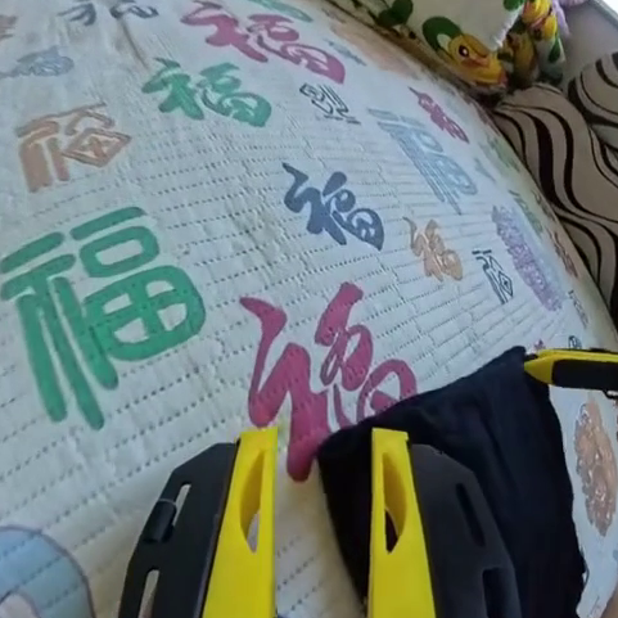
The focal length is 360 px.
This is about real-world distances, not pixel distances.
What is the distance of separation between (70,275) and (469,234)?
0.349 meters

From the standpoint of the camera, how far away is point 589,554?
0.824ft

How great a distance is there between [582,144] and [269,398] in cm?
90.5

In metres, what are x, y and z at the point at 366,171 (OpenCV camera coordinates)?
(0.048, -0.121, 0.310)

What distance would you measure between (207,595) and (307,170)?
0.268 m

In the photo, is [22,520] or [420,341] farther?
[420,341]

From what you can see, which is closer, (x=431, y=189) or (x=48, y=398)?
(x=48, y=398)

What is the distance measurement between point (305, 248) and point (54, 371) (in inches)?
6.05

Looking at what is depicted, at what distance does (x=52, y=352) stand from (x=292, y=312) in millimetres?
121

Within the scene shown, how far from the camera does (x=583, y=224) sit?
0.674m

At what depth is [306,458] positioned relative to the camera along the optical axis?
0.163 metres

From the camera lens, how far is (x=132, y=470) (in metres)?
0.126

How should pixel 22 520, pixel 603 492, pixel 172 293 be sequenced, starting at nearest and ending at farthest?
pixel 22 520 → pixel 172 293 → pixel 603 492

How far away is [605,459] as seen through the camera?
13.87 inches

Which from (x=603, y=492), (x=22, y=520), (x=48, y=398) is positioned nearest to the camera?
(x=22, y=520)

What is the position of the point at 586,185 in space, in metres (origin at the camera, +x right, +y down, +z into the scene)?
(0.595, -0.322, 0.660)

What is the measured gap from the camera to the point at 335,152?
30.2cm

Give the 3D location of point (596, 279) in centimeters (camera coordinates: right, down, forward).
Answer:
(63.1, -11.3, 66.7)

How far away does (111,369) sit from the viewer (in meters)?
0.143

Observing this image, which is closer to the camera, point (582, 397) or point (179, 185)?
point (179, 185)

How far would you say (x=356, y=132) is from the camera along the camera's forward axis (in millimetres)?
340

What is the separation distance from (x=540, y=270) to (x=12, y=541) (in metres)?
0.585

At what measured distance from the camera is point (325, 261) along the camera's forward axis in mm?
231
